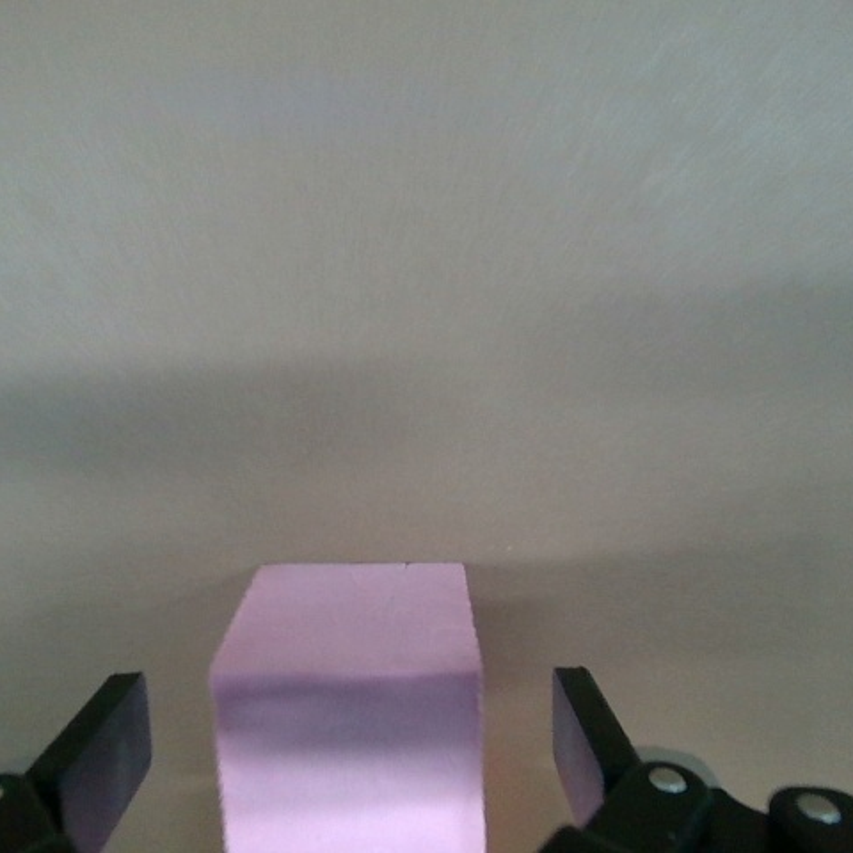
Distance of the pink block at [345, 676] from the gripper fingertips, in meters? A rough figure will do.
0.02 m
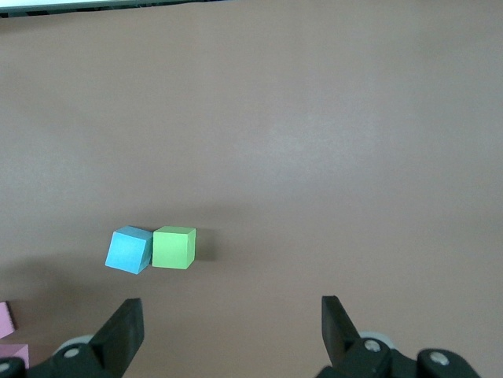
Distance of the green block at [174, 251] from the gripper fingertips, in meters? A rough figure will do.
0.37 m
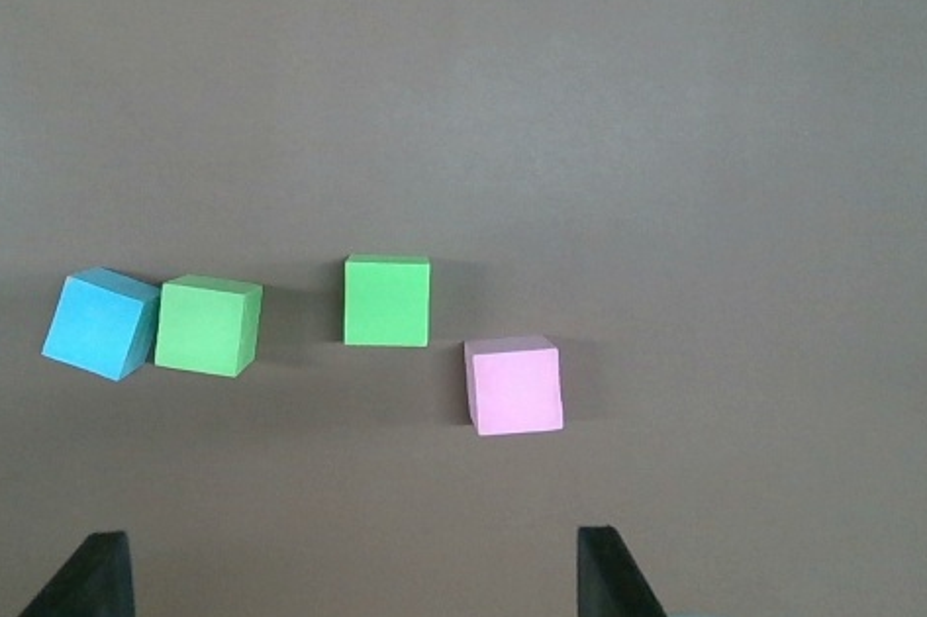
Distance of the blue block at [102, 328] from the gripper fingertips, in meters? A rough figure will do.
0.43 m
